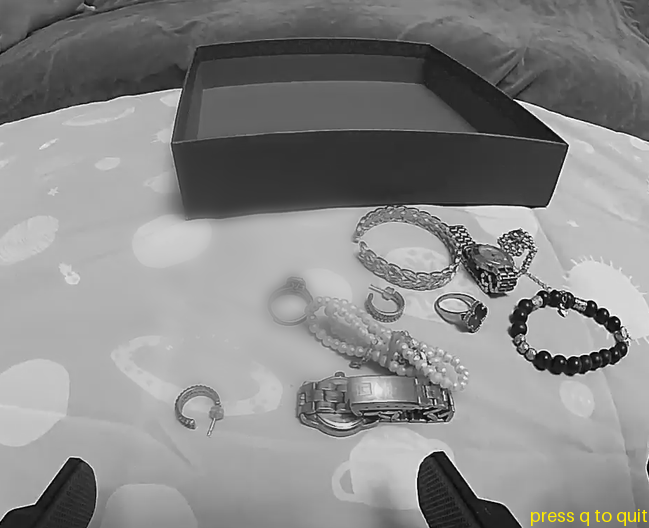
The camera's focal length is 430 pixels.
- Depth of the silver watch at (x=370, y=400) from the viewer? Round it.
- 14 centimetres
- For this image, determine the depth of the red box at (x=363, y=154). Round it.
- 23 centimetres
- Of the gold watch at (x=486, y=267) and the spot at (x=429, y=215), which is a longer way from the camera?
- the spot at (x=429, y=215)
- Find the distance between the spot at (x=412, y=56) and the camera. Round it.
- 42 centimetres
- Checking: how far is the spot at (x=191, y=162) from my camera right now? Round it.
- 22 centimetres
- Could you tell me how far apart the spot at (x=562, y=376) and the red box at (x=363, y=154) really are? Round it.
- 15 centimetres
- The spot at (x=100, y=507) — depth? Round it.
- 12 centimetres
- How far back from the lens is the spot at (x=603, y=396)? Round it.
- 17 centimetres
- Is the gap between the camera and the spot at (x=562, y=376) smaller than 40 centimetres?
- yes
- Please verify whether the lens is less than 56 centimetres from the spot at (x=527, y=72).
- no
